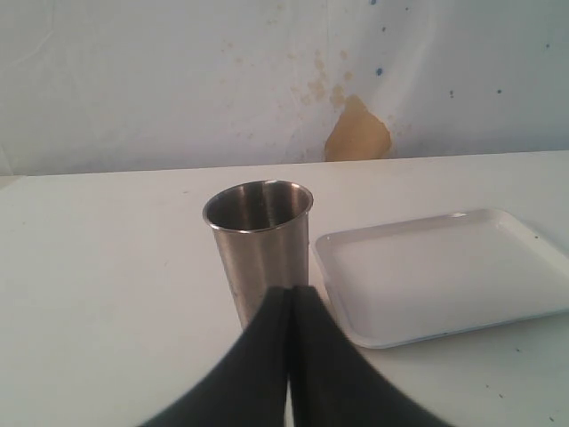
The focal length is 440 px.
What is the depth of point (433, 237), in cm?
48.6
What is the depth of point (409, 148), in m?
0.726
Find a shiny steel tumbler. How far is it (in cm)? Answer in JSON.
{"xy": [258, 240], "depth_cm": 30.3}
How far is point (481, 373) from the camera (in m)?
0.322
